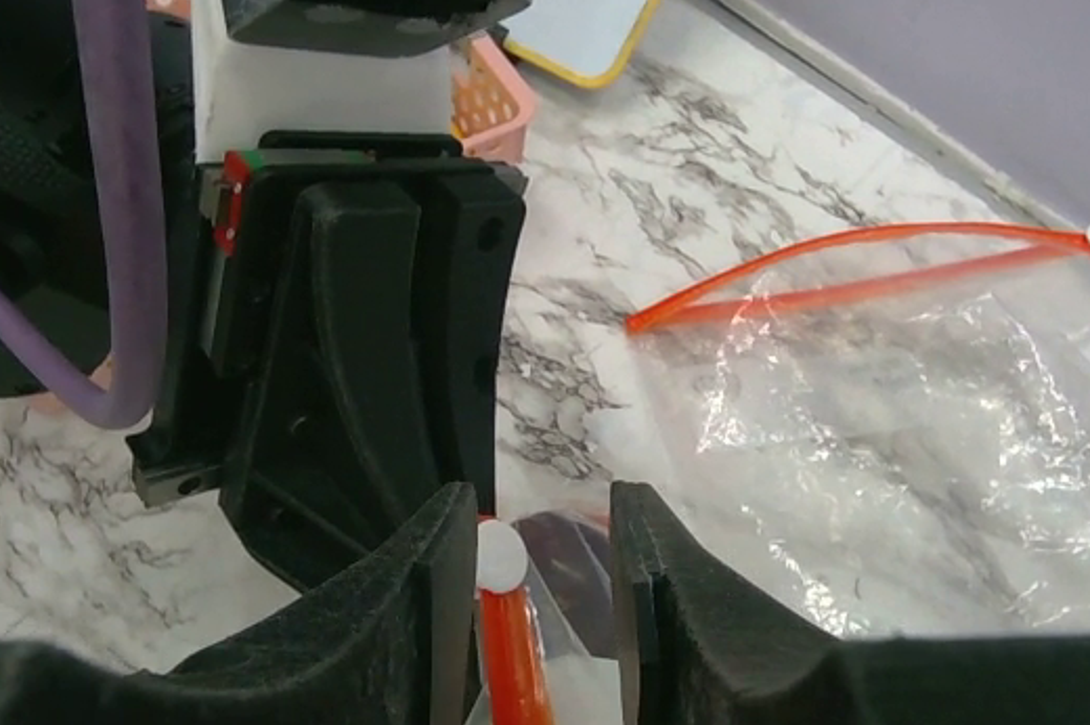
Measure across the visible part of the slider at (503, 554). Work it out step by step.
Physical size ~ 1.5 cm
Edges: (503, 522), (503, 594)
Size in pixels = 594 - 522 = 72 px
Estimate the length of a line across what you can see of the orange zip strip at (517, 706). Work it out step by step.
Physical size ~ 1.2 cm
Edges: (490, 710), (548, 703)
Size in pixels = sqrt((548 - 490)**2 + (710 - 703)**2) = 58 px
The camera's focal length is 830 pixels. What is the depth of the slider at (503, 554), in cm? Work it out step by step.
Depth = focal length * physical size / size in pixels = 830 * 1.5 / 72 = 17.3 cm
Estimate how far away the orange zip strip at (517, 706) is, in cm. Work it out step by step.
Depth = focal length * physical size / size in pixels = 830 * 1.2 / 58 = 17.2 cm
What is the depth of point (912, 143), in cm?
56.8
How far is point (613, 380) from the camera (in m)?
0.445
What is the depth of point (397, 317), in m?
0.169
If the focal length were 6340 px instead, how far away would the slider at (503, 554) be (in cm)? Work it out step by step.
Depth = focal length * physical size / size in pixels = 6340 * 1.5 / 72 = 132.1 cm
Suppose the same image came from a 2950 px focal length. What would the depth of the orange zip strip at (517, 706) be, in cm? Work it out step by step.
Depth = focal length * physical size / size in pixels = 2950 * 1.2 / 58 = 61.0 cm
